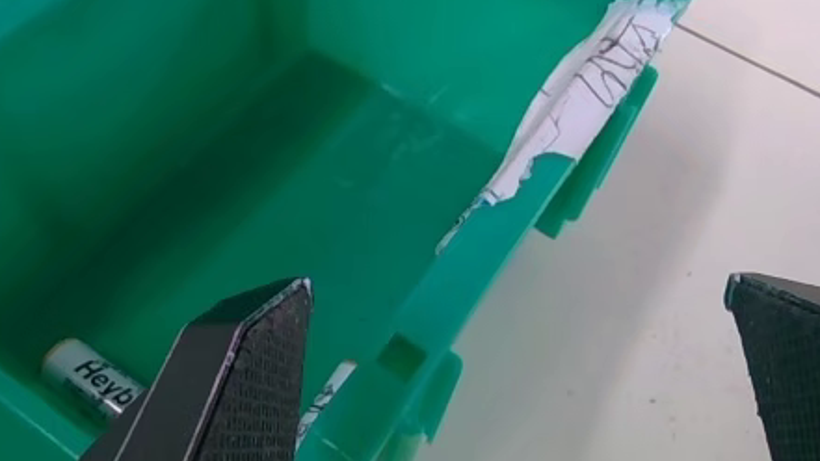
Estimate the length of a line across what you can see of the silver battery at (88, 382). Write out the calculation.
Real size ≈ 1.2 cm
Edges: (78, 397), (105, 359)
Size in the image = sqrt((105 - 78)^2 + (397 - 359)^2) = 47 px
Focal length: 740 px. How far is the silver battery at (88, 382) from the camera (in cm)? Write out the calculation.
Depth = focal length * real size / size in the image = 740 * 1.2 / 47 = 18.9 cm
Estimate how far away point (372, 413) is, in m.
0.127
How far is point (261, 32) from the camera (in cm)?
24.5
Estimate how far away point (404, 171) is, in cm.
24.8
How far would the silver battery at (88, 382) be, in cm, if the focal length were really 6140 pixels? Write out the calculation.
Depth = focal length * real size / size in the image = 6140 * 1.2 / 47 = 156.8 cm
